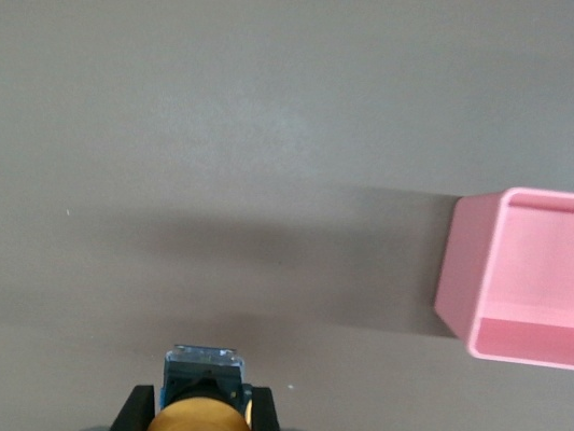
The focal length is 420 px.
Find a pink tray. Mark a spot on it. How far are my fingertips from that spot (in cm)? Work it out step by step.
Where the fingertips would meet: pixel (204, 412), depth ≈ 16.4 cm
Pink tray: pixel (505, 290), depth ≈ 32.5 cm
Ahead = object depth − fingertip depth = 32.5 − 16.4 = 16.1 cm
Right of the fingertips ≈ 22.6 cm
Down from the fingertips ≈ -3.6 cm
Straight-line distance = √(ahead² + right² + down²) = √(16.1² + 22.6² + (-3.6)²) = 28.0 cm
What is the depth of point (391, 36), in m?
0.299
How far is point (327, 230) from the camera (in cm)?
32.5
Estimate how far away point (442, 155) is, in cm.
31.2
